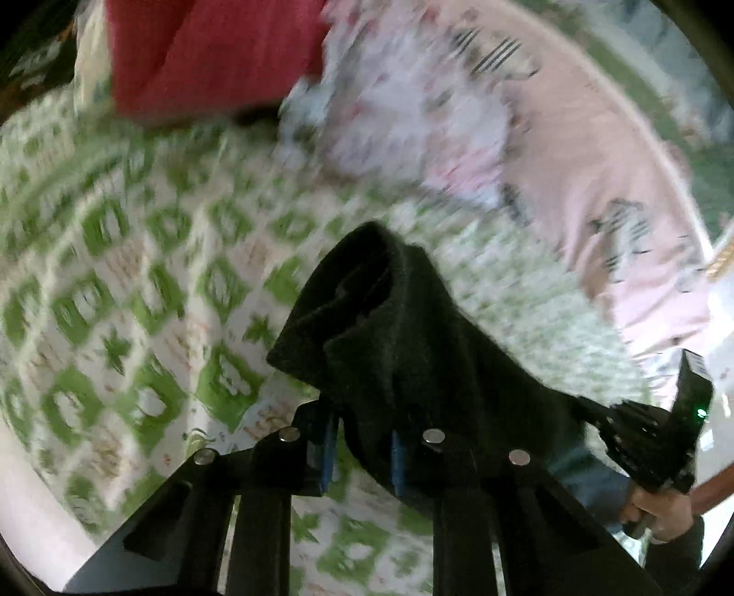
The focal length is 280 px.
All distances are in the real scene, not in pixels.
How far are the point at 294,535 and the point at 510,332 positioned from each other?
329 millimetres

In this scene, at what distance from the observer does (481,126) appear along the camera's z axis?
1.182 feet

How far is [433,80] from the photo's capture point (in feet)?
0.887

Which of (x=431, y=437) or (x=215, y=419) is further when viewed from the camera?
(x=215, y=419)

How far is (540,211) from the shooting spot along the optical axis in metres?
0.485

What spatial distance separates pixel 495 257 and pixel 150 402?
1.481 feet

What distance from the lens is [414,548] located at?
14.0cm

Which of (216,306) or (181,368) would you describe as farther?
(216,306)

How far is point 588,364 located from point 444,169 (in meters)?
0.473

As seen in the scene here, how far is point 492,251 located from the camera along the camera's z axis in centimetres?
40.8

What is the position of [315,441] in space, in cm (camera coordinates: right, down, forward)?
(-1.4, 4.0, 7.7)

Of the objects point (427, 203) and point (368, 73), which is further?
point (427, 203)

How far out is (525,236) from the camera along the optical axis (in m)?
0.484

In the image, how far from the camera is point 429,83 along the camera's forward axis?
27.0cm

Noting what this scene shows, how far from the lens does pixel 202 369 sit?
138mm

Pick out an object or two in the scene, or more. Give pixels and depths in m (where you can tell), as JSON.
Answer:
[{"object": "pink printed blanket", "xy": [597, 151]}, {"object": "black pants", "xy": [395, 339]}, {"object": "green-and-white patterned bedspread", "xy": [138, 284], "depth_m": 0.141}, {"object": "red cloth", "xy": [207, 55]}]

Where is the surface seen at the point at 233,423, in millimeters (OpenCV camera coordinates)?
(-72, 66, 140)

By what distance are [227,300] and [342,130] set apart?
235 millimetres
